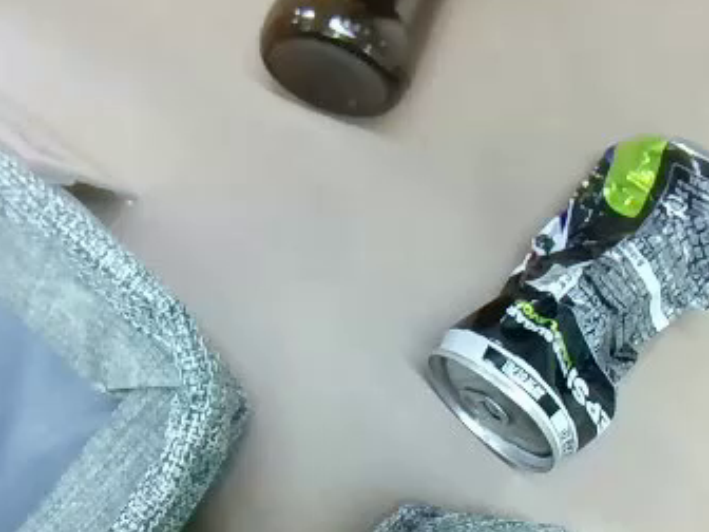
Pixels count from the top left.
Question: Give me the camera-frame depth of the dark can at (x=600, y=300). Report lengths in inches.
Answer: About 9.4 inches.

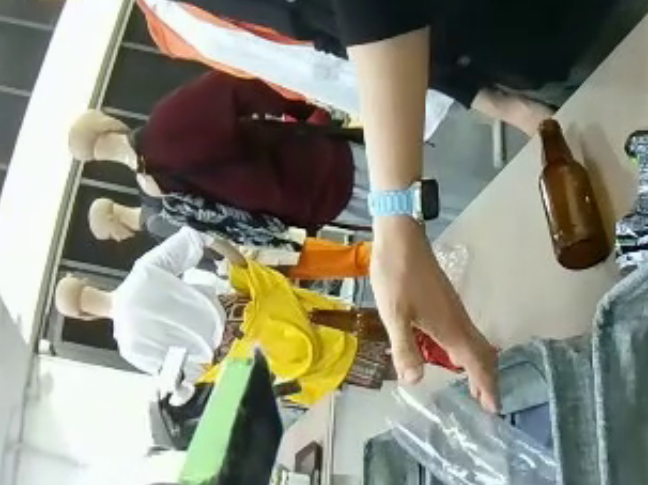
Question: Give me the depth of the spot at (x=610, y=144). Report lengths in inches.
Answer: About 29.7 inches.

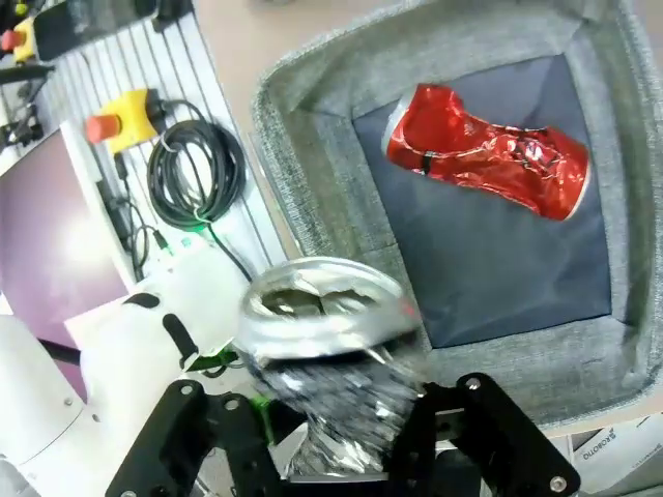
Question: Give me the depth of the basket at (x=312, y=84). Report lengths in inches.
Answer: About 8.8 inches.

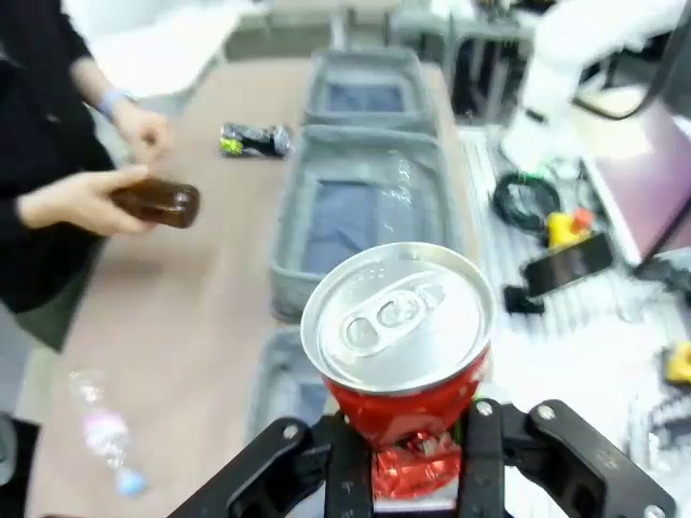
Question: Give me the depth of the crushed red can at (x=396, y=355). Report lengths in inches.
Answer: About 3.4 inches.

